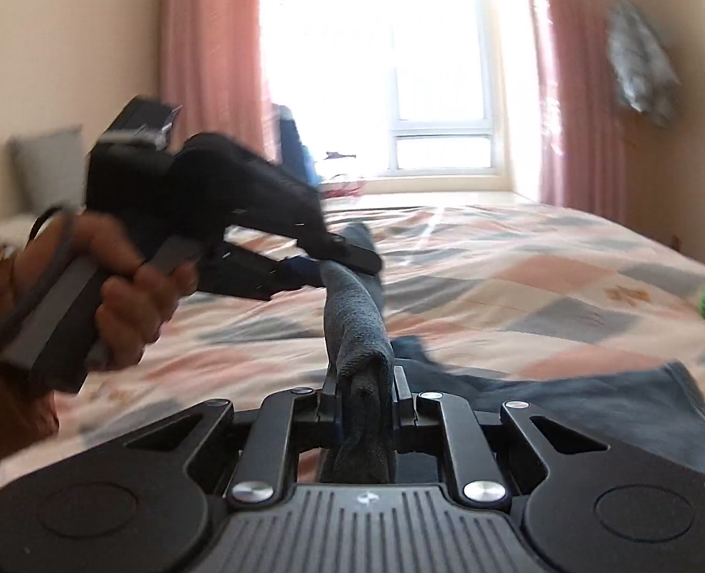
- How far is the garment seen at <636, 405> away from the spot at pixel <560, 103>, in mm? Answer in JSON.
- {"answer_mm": 1881}
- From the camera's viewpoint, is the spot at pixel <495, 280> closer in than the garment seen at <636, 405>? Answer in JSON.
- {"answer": false}
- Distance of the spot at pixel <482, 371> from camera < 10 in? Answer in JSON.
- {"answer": false}
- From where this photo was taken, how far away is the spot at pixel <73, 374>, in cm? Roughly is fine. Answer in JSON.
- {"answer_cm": 13}
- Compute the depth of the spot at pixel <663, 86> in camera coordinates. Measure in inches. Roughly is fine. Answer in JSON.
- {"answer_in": 48}
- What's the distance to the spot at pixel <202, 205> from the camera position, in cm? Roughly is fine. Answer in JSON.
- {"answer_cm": 18}
